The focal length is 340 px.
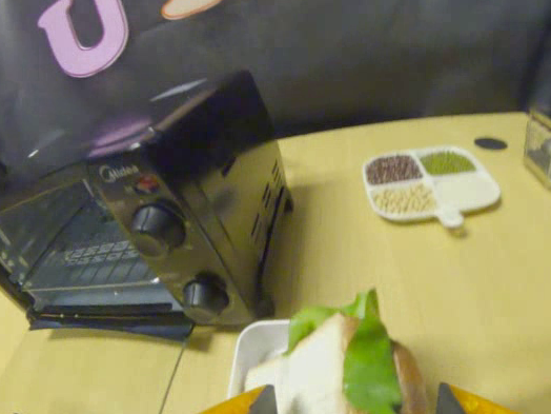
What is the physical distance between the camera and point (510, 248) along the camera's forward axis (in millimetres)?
268

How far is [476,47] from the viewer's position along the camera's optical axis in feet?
1.58

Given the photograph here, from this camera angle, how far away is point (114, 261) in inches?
15.74

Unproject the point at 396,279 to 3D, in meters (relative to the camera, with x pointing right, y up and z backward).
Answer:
(0.105, -0.072, -0.282)

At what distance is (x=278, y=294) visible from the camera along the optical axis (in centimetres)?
31.3

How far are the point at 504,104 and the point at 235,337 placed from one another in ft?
2.10

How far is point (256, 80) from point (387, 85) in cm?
24.6

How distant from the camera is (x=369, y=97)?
1.965 feet

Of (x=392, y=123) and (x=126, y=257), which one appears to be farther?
(x=392, y=123)

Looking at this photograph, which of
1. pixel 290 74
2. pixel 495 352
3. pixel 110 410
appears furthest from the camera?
pixel 290 74

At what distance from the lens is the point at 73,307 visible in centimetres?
33.4

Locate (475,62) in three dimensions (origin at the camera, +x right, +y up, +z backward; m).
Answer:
(0.333, 0.319, -0.499)

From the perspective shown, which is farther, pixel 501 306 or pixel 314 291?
pixel 314 291

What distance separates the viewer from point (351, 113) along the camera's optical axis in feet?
2.06

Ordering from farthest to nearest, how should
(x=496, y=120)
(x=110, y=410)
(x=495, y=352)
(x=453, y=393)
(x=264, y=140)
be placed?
(x=496, y=120) > (x=264, y=140) > (x=110, y=410) > (x=495, y=352) > (x=453, y=393)

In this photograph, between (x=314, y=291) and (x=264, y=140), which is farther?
(x=264, y=140)

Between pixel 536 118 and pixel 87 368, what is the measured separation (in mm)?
625

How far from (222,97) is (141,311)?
23.2 cm

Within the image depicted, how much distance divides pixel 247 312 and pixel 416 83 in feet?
1.75

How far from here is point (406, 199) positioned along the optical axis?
14.41 inches

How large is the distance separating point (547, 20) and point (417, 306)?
63.9 centimetres

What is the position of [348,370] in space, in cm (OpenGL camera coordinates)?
(2.6, -7.4, -12.1)

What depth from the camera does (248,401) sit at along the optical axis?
0.12 meters
